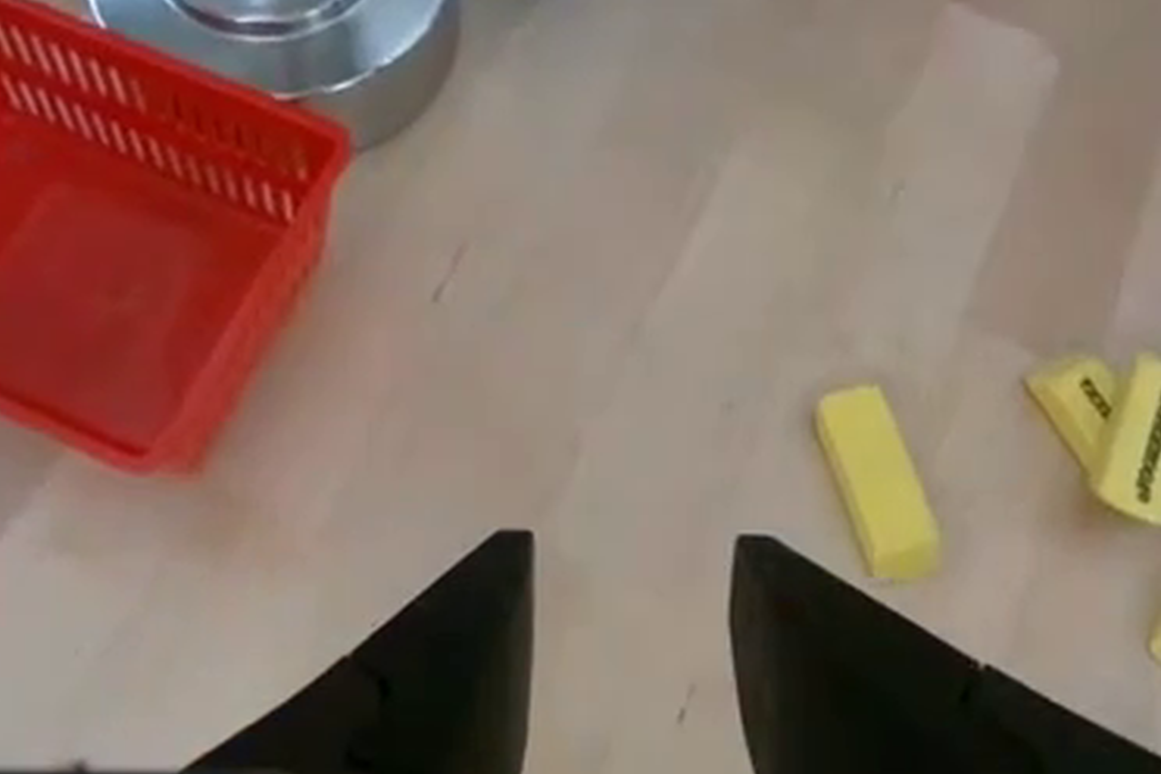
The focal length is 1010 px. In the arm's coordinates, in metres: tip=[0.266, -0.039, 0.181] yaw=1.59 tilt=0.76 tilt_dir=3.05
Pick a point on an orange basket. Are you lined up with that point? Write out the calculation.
Orange basket: at (14, 201)
Where the gripper would land if it went straight down: (506, 737)
Error right in the picture ≈ -0.167 m
Error up in the picture ≈ 0.168 m
Picture right, in the arm's axes = (cos(yaw), sin(yaw)) = (cos(1.59), sin(1.59)) = (-0.019, 1.000)
Picture up, in the arm's axes = (-sin(yaw), cos(yaw)) = (-1.000, -0.019)
Move = error right × picture right + error up × picture up = -0.167 × (-0.019, 1.000) + 0.168 × (-1.000, -0.019) = (-0.165, -0.170) m
Target = tip + move = (0.266, -0.039) + (-0.165, -0.170) = (0.101, -0.209) m
Length of the move = √((-0.165)² + (-0.170)²) = 0.237 m
Lined up (within 0.02 m)? 0.237 ≥ 0.02, so no
